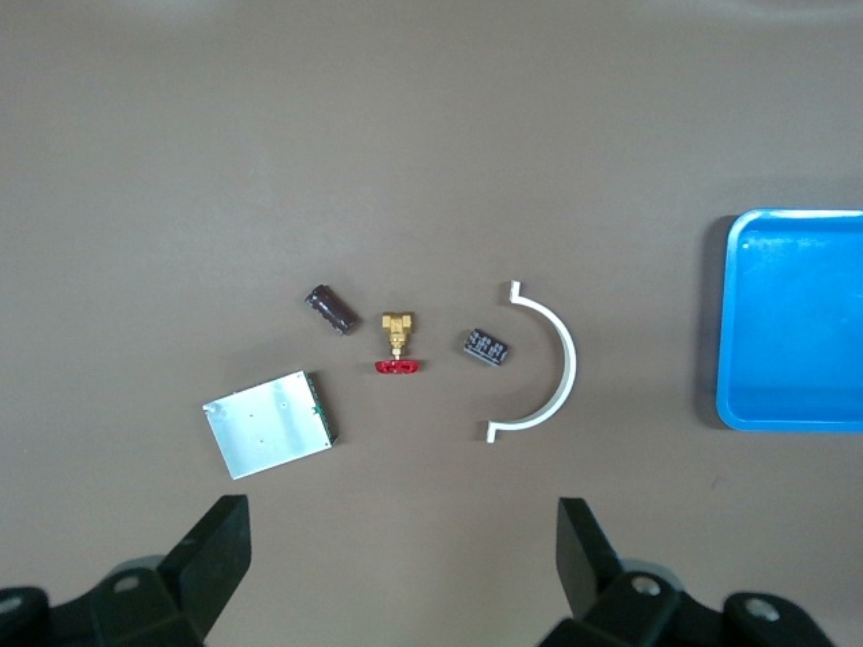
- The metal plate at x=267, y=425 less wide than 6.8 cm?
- no
